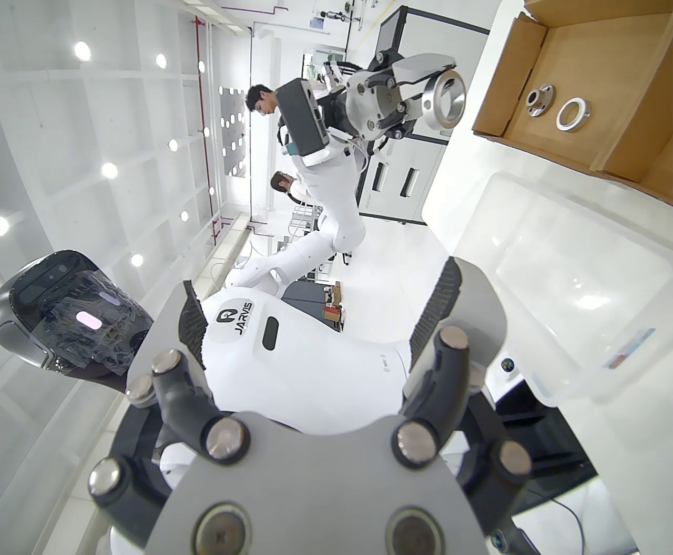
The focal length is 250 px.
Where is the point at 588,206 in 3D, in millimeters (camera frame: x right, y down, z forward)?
(384, -91, 329)

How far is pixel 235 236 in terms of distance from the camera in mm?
6563

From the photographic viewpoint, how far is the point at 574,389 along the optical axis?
11.57 inches

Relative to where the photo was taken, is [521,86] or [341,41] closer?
[521,86]

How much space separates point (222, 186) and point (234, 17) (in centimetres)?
348.5

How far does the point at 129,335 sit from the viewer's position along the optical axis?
0.42 meters

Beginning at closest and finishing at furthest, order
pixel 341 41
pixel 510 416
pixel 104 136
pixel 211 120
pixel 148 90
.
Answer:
pixel 510 416, pixel 104 136, pixel 148 90, pixel 341 41, pixel 211 120

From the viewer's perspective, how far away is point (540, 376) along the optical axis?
32.8 centimetres

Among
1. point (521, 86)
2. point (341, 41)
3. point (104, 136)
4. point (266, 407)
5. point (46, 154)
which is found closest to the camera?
point (266, 407)

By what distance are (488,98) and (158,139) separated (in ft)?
17.62

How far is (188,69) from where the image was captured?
477.0cm

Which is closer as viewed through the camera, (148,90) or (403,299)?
(403,299)

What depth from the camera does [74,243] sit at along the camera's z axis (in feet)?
10.49

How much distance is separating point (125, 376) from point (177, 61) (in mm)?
6076

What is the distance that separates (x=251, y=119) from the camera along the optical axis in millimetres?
5738

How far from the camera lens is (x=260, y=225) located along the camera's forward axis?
6698 mm

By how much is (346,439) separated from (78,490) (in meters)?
5.56

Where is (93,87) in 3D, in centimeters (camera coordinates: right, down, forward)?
(-294.9, -237.3, 306.2)

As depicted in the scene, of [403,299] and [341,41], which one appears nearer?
[403,299]

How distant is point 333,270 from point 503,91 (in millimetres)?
5158

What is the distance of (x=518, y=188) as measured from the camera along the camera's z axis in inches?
17.57

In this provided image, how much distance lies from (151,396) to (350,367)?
0.41 m

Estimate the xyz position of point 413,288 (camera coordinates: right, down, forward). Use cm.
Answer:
(95.9, 20.5, 267.5)
